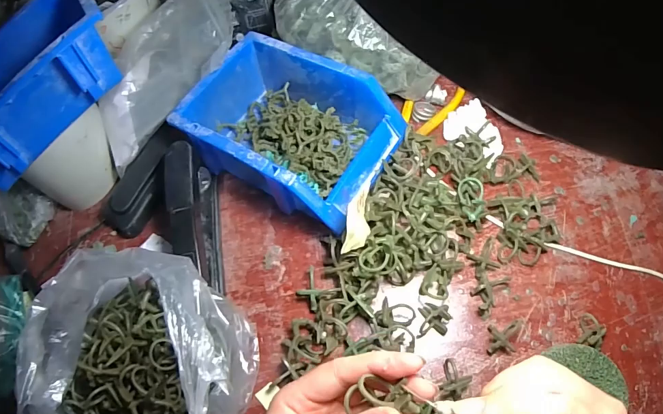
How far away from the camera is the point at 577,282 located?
326 mm

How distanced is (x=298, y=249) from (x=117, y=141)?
0.217 metres

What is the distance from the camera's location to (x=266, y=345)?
13.00 inches

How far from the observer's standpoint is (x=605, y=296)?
317mm

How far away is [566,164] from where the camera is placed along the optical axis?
1.253ft

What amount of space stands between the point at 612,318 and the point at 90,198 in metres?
0.533

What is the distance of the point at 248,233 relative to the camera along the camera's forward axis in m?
0.376

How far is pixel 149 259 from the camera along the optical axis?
253 mm

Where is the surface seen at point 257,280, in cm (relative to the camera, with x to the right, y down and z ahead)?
(-6.5, 6.2, 35.6)

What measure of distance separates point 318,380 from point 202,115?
0.259m

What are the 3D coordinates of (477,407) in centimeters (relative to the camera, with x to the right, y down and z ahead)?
(6.2, 8.9, 16.2)

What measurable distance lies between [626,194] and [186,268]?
0.414 meters

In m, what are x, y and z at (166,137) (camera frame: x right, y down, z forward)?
(-0.164, -0.069, 0.386)

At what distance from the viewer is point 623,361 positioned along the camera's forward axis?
0.942ft

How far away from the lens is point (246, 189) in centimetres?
39.8

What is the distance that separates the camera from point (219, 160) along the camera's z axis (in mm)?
388
